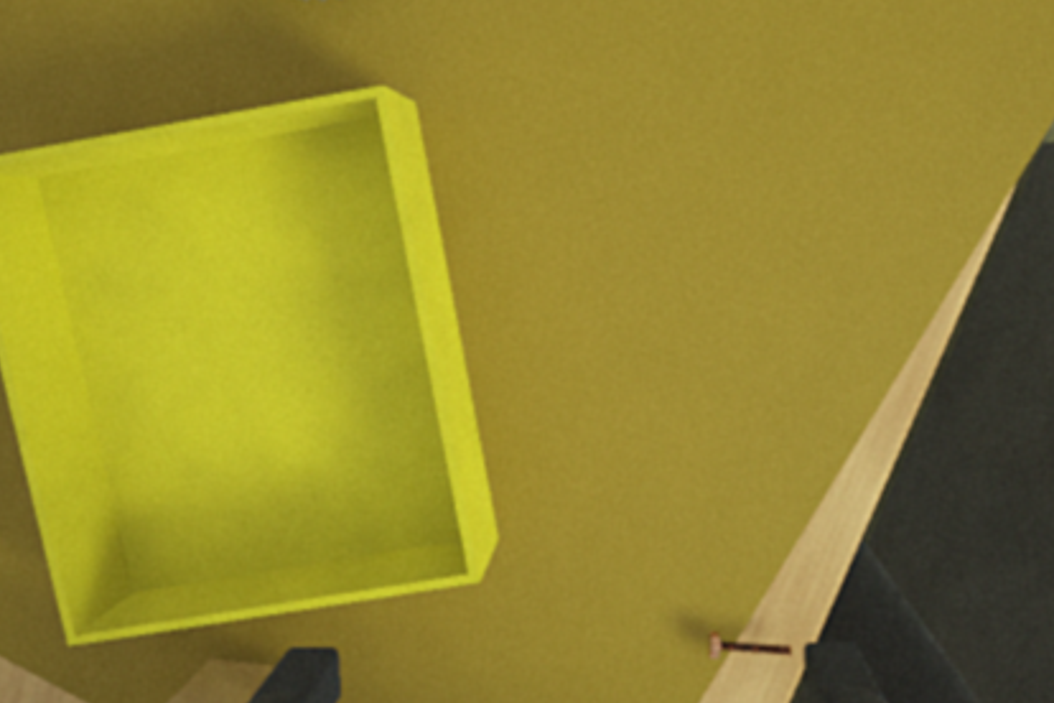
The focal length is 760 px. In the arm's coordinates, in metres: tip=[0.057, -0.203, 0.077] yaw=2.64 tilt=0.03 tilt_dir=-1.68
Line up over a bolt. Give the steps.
Bolt: pixel (744, 648)
Going straight down, the gripper lands at: (601, 456)
Error right in the picture ~ 0.042 m
Error up in the picture ~ -0.057 m
Picture right, in the arm's axes = (cos(yaw), sin(yaw)) = (cos(2.64), sin(2.64)) = (-0.877, 0.481)
Picture up, in the arm's axes = (-sin(yaw), cos(yaw)) = (-0.481, -0.877)
Move = error right * picture right + error up * picture up = 0.042 * (-0.877, 0.481) + (-0.057) * (-0.481, -0.877) = (-0.009, 0.070) m
Goal = tip + move = (0.057, -0.203) + (-0.009, 0.070) = (0.048, -0.133) m
Length of the move = sqrt((-0.009)**2 + 0.070**2) = 0.071 m
Lined up to begin with (within 0.02 m)? 0.071 >= 0.02, so no
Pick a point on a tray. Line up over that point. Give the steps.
Tray: pixel (232, 365)
Going straight down, the gripper lands at: (601, 456)
Error right in the picture ~ -0.108 m
Error up in the picture ~ 0.030 m
Picture right, in the arm's axes = (cos(yaw), sin(yaw)) = (cos(2.64), sin(2.64)) = (-0.877, 0.481)
Picture up, in the arm's axes = (-sin(yaw), cos(yaw)) = (-0.481, -0.877)
Move = error right * picture right + error up * picture up = -0.108 * (-0.877, 0.481) + 0.030 * (-0.481, -0.877) = (0.080, -0.078) m
Goal = tip + move = (0.057, -0.203) + (0.080, -0.078) = (0.137, -0.281) m
Length of the move = sqrt(0.080**2 + (-0.078)**2) = 0.112 m
Lined up to begin with (within 0.02 m)? 0.112 >= 0.02, so no
